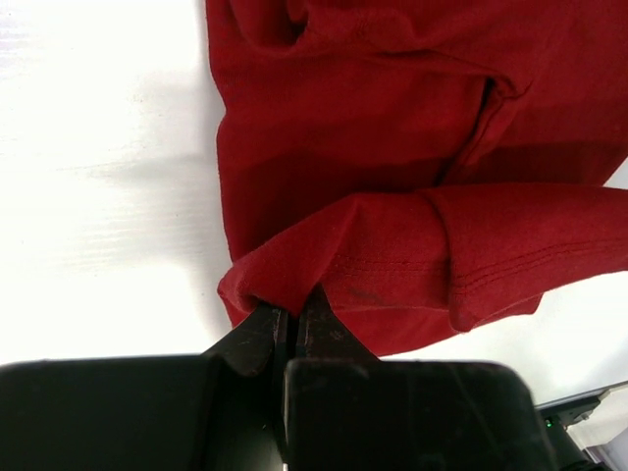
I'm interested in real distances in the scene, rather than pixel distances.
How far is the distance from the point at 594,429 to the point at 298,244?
800mm

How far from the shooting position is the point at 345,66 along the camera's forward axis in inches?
5.40

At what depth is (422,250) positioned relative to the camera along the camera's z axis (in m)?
0.137

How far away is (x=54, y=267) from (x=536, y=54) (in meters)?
0.220

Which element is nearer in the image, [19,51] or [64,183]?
[19,51]

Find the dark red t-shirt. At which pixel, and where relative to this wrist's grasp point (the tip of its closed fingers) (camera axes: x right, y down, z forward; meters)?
(392,128), offset (0.037, -0.063, 0.008)

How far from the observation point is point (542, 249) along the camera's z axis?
0.481ft

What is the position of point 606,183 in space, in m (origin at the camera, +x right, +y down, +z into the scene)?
(0.180, -0.035, 0.236)

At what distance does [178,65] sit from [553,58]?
148 mm

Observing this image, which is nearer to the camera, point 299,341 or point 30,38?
point 299,341

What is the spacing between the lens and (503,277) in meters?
0.143

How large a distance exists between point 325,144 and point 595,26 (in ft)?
0.393

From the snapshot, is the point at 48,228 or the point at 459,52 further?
the point at 48,228

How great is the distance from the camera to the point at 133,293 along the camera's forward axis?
0.196 m

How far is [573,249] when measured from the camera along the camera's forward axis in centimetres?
15.1

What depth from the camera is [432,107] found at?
154 millimetres

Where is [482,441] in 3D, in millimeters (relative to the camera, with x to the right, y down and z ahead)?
(13, 16, 30)

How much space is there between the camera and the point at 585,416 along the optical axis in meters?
0.569
